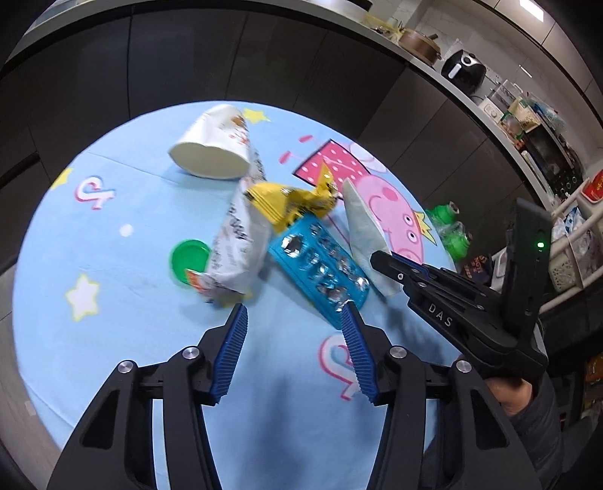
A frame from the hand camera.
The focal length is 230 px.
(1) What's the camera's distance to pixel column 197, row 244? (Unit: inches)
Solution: It's 7.2 inches away.
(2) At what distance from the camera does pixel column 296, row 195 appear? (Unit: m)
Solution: I'd say 0.191 metres.
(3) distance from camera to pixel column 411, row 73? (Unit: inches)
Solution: I'd say 36.3 inches.
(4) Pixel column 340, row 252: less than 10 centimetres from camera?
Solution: nope
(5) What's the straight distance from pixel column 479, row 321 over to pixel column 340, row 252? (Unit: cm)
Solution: The distance is about 13.4 centimetres.
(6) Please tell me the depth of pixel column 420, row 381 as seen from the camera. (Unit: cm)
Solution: 6.1 centimetres from the camera.
